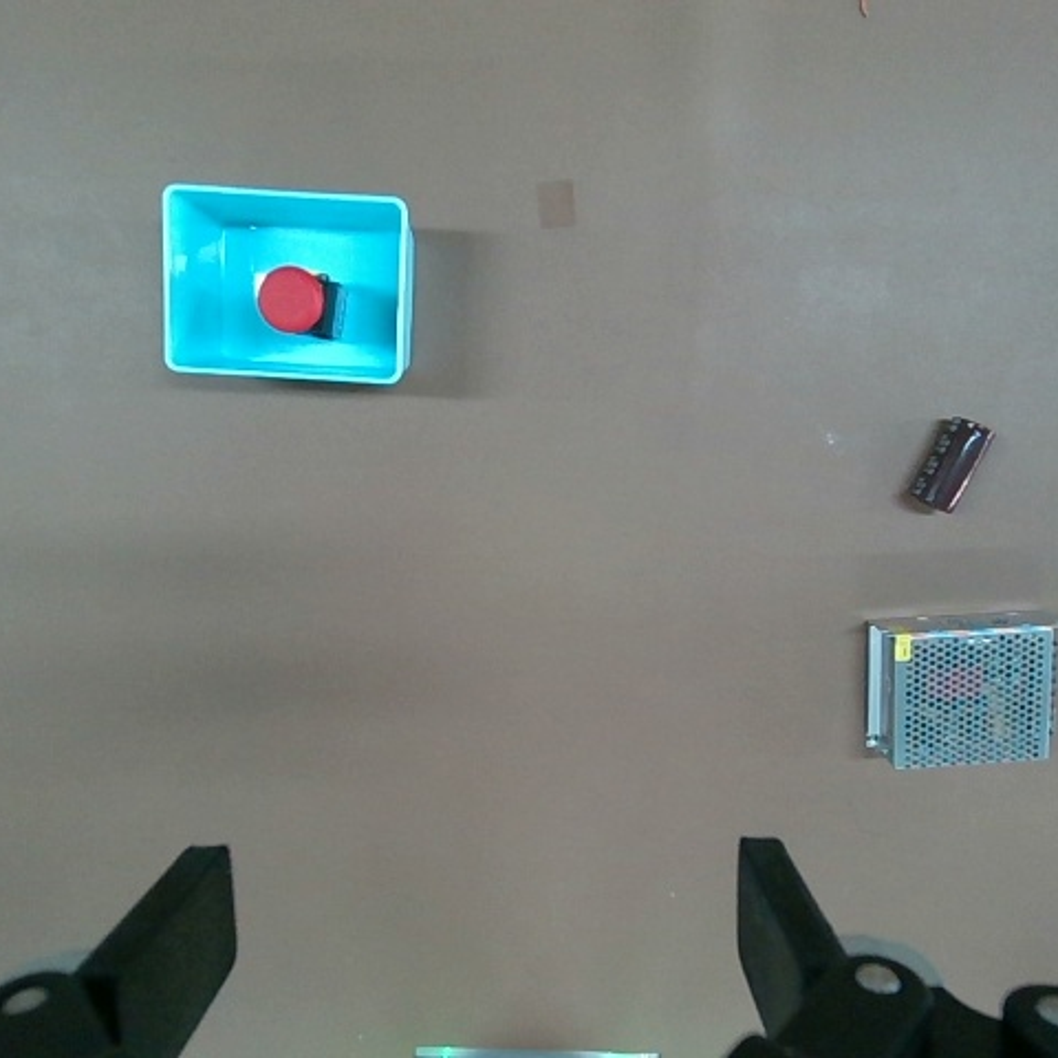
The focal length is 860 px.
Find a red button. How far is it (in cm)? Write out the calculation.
Pixel: (289, 292)
Edge pixels: (258, 299), (322, 299)
Size in pixels = 322 - 258 = 64 px
Physical size ≈ 3.7 cm
Distance = focal length · physical size / size in pixels = 860 · 3.7 / 64 = 49.7 cm
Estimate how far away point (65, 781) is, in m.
0.633
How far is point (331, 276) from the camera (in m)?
0.569
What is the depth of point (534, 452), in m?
0.590
